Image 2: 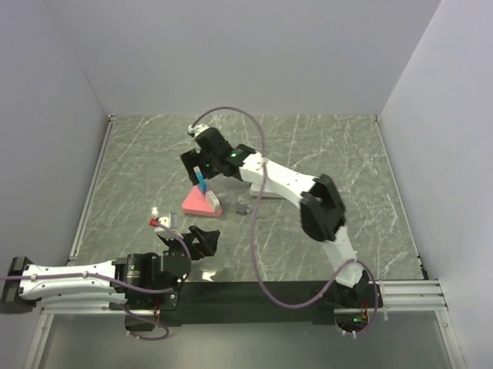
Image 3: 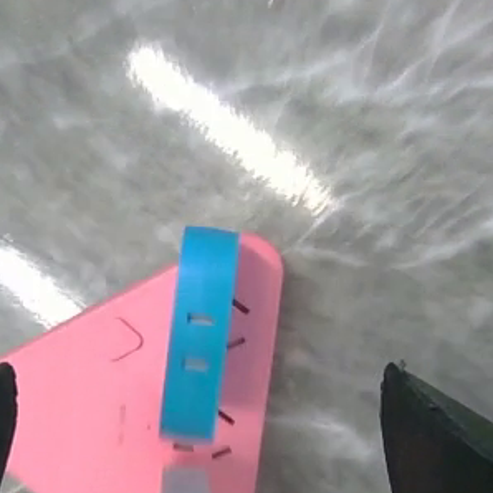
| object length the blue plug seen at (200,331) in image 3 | 6.1 cm |
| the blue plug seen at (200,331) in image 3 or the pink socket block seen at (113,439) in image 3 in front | the blue plug |
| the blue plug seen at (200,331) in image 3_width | 1.6 cm |
